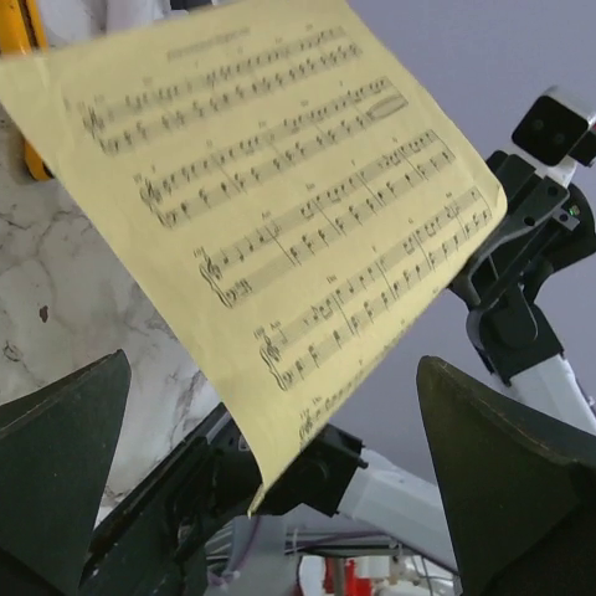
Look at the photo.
Looking at the picture, are the fingertips to the right or to the left of the yellow-and-black cutter at x=18, y=27?
right
in this photo, which way does the yellow-and-black cutter at x=18, y=27 have to slide to end up at the yellow page at x=287, y=195: right or left?
right
Does moving the gripper forward 300 millimeters result in the fingertips passing the yellow-and-black cutter at x=18, y=27? Answer yes or no.
yes
Image-space vertical direction of the yellow-and-black cutter at x=18, y=27 relative to the yellow page at x=287, y=195: up or down?
up
